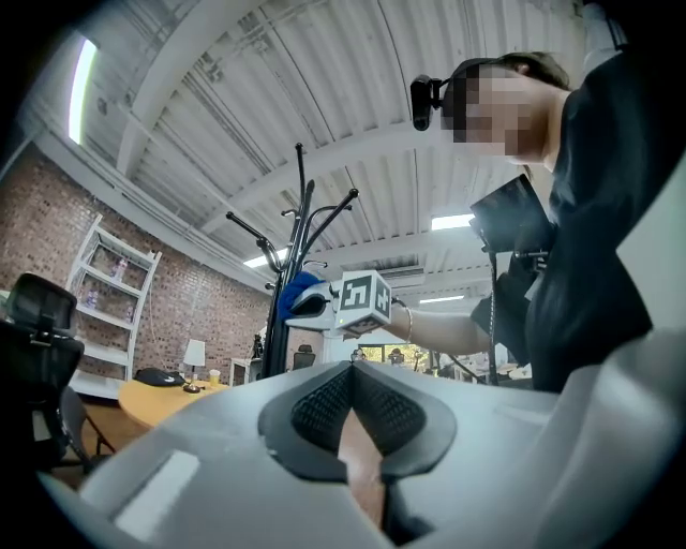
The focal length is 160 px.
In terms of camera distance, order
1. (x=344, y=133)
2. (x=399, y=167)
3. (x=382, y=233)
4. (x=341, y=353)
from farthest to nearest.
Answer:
(x=341, y=353) → (x=382, y=233) → (x=399, y=167) → (x=344, y=133)

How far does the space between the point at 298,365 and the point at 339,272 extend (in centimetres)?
235.1

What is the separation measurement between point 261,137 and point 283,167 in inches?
15.64

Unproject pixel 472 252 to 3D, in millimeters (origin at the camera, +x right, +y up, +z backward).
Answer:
(2605, 547, -2860)

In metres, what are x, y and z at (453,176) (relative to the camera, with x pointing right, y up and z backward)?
(1.263, 1.216, -1.520)

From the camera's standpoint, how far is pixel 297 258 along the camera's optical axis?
1.227 ft

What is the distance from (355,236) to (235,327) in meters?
3.06

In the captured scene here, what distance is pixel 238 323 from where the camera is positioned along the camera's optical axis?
301.4cm

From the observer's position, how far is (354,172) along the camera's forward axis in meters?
1.64

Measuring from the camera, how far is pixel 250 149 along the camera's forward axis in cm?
130.2

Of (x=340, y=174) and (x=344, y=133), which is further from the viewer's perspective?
(x=340, y=174)

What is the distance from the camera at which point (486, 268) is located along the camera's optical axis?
3.30 meters

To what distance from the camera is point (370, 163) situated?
5.039 ft

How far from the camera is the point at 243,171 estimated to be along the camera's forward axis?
5.033 ft

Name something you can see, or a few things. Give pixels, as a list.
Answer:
- dark sleeve (601, 214)

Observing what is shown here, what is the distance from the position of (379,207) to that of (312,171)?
107.7 cm

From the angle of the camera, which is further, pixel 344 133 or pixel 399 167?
pixel 399 167

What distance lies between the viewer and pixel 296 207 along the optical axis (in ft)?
7.00
